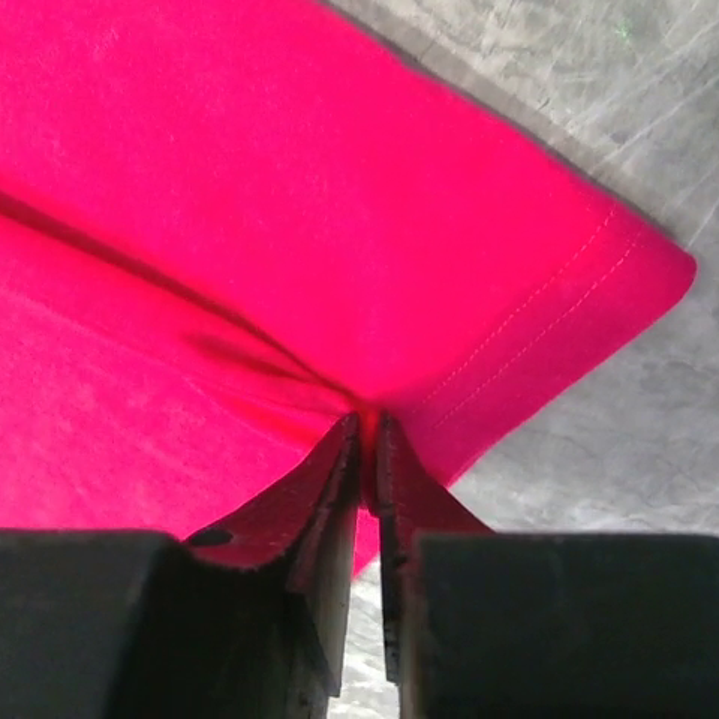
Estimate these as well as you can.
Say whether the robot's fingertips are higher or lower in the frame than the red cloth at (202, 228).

lower

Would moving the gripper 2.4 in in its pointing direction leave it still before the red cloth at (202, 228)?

no

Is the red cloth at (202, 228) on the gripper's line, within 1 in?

no

